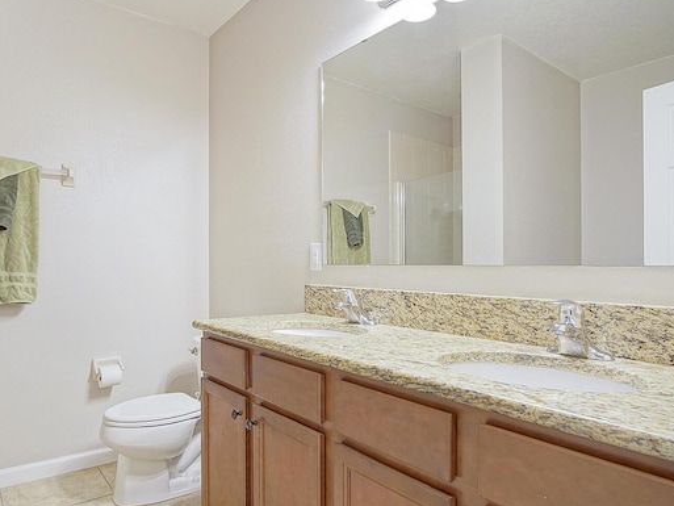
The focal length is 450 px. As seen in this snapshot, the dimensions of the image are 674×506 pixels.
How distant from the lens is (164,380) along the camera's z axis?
8.70ft

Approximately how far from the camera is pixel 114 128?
2.49 meters

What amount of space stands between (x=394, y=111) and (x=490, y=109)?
0.43 metres

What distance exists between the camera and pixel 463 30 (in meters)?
1.60

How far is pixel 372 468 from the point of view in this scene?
100 centimetres

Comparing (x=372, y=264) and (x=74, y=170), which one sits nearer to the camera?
(x=372, y=264)

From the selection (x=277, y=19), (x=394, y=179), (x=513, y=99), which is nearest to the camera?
(x=513, y=99)

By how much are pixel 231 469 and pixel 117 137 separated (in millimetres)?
1935

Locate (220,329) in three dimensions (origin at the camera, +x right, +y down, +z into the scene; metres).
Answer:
(-0.41, 0.27, 1.54)

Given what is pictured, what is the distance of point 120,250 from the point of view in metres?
2.49

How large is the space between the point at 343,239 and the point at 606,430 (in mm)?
1430

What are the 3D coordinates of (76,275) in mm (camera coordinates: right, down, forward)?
(-1403, 120, 2339)

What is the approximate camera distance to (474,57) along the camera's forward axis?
157cm

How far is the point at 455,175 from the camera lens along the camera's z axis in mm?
1596

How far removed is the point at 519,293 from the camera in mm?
1403

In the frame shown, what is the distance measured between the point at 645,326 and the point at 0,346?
102 inches

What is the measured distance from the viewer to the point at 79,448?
2.33 m

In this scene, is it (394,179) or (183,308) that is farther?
(183,308)

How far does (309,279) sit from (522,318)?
105 centimetres

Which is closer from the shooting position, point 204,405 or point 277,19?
point 204,405

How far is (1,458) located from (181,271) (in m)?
1.30

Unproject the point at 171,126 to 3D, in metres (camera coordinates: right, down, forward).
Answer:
(-1.02, -0.77, 2.72)

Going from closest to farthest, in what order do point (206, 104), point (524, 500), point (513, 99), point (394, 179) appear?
point (524, 500) < point (513, 99) < point (394, 179) < point (206, 104)
